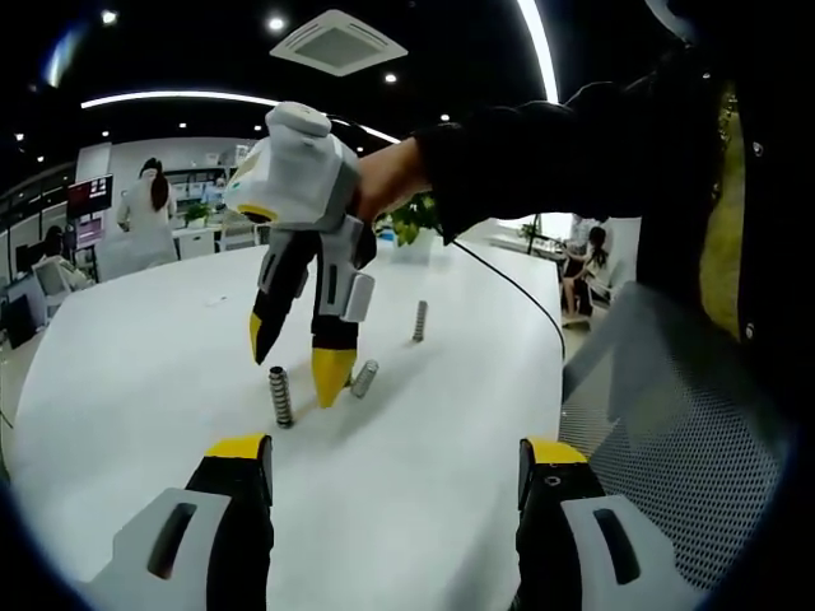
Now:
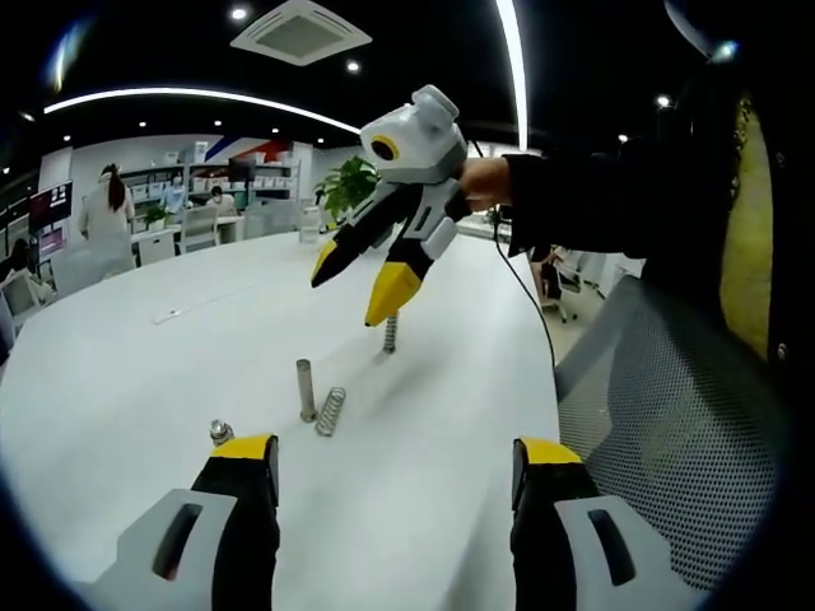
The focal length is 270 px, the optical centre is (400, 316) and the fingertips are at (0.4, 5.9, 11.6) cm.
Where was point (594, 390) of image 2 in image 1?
[595, 385]
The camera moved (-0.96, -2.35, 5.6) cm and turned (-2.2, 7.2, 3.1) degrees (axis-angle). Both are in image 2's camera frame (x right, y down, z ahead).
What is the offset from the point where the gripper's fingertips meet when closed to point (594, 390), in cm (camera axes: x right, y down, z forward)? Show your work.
In image 1: (595, 385)
Lens distortion: large, but it has little effect on this depth
Corrected for the turn = (595, 385) rotated by (2.2, -7.2, -3.1) degrees = (549, 360)
Disparity in x = 549 - 594 = -45 px
Pixels from centre = 549 - 400 = 149 px
Depth = (focal length × move right - pixels from centre × move ahead) / disparity = (270 × (-0.96) - 149 × 5.6) / (-45) = (-259.2 - 834.4) / (-45) = -1093.6 / (-45) = 24.3 cm
Right of the camera ≈ 22.3 cm
Down from the camera ≈ 8.4 cm
Offset = (right, down, depth) - fingertips = (22.3, 8.4, 24.3) - (0.4, 5.9, 11.6) = (21.9, 2.5, 12.7) cm
Is that point where the fingertips would close? no
